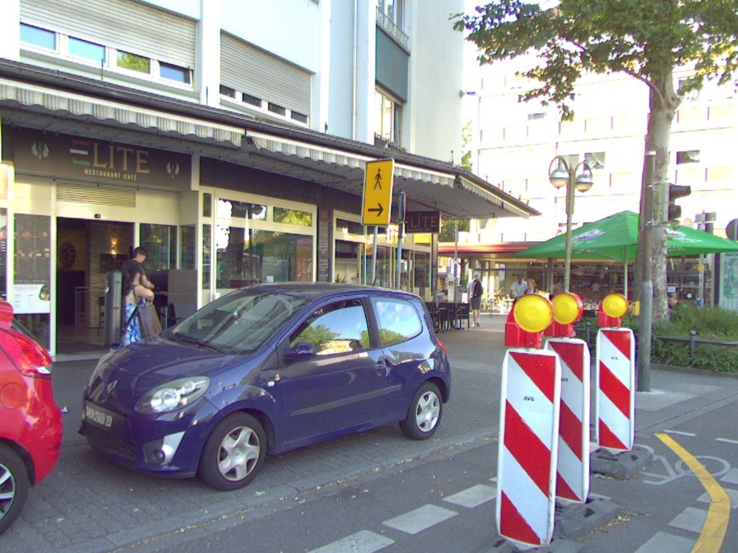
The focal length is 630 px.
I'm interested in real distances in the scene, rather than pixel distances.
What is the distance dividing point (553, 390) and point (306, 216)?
6.91 meters

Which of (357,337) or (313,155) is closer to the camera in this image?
(357,337)

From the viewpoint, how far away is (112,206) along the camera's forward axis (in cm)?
1047

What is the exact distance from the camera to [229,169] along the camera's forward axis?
11581mm

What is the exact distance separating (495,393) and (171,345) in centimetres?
506

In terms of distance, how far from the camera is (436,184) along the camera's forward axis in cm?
1544

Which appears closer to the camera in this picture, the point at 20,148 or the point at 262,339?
the point at 262,339

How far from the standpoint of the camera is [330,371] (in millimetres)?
5218

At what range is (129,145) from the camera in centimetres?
996

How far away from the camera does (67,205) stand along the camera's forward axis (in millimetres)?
9878

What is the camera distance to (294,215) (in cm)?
1386

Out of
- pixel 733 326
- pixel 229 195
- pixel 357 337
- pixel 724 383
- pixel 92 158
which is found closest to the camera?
pixel 357 337

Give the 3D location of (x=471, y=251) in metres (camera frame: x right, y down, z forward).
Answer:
(5.45, -1.29, 35.03)

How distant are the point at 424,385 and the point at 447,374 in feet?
1.06

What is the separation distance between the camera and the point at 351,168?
1276 cm

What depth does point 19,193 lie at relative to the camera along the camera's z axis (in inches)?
367

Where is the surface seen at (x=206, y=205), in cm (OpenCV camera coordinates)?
(-303, -127, 1148)

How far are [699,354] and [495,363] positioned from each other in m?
3.50

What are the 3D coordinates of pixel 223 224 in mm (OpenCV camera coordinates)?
(-2808, -969, 11927)

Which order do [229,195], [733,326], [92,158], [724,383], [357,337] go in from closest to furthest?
[357,337]
[92,158]
[724,383]
[229,195]
[733,326]

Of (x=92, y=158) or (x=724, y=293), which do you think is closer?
(x=92, y=158)

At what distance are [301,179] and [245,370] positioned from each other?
30.0ft

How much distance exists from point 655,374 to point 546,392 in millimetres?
3113
